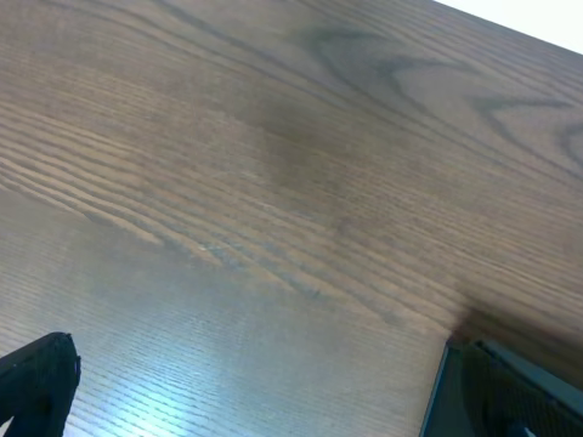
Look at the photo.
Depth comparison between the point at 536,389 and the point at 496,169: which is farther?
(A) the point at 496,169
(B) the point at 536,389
A
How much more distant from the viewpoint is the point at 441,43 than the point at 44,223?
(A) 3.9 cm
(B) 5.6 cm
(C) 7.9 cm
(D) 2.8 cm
C
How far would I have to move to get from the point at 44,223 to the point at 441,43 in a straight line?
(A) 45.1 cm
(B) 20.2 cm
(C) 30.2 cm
A
